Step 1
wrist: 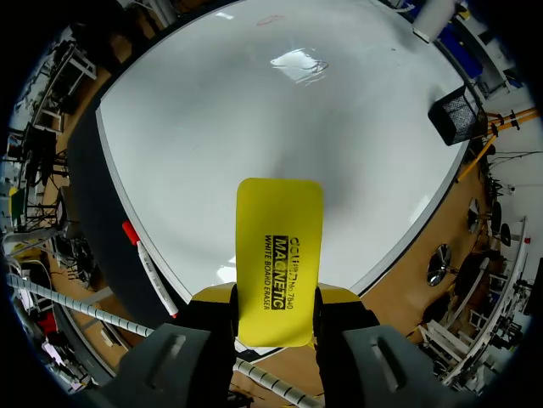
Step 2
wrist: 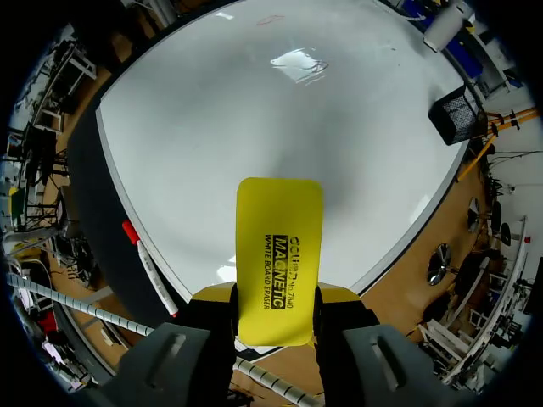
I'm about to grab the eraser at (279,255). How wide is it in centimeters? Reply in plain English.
Looks like 4.5 cm.

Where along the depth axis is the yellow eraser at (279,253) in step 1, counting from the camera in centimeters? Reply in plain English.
Around 9.1 cm.

